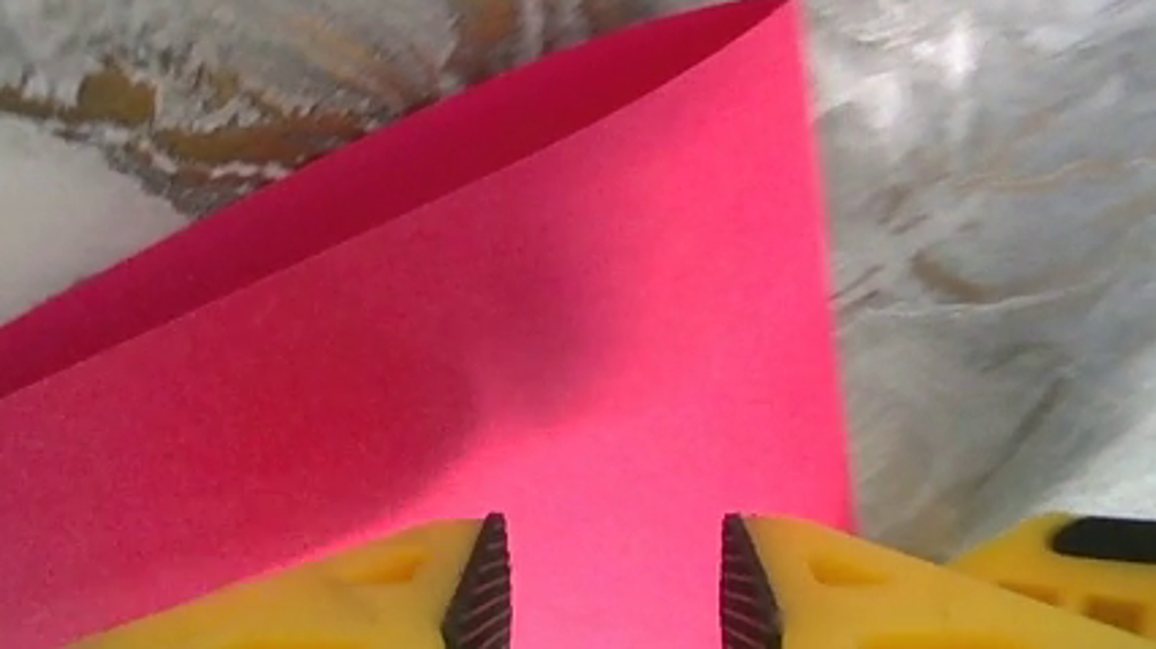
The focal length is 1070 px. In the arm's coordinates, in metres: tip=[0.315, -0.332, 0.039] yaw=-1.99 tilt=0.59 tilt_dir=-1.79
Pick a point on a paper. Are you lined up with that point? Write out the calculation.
Paper: pixel (535, 305)
Where the gripper would land: (499, 455)
Error right in the image ≈ 0.004 m
Error up in the image ≈ 0.016 m
Image right, in the arm's axes = (cos(yaw), sin(yaw)) = (cos(-1.99), sin(-1.99)) = (-0.407, -0.913)
Image up, in the arm's axes = (-sin(yaw), cos(yaw)) = (0.913, -0.407)
Move = error right × image right + error up × image up = 0.004 × (-0.407, -0.913) + 0.016 × (0.913, -0.407) = (0.013, -0.010) m
New position = tip + move = (0.315, -0.332) + (0.013, -0.010) = (0.328, -0.342) m
Length of the move = √(0.013² + (-0.010)²) = 0.016 m
Lined up (within 0.02 m)? 0.016 < 0.02, so yes
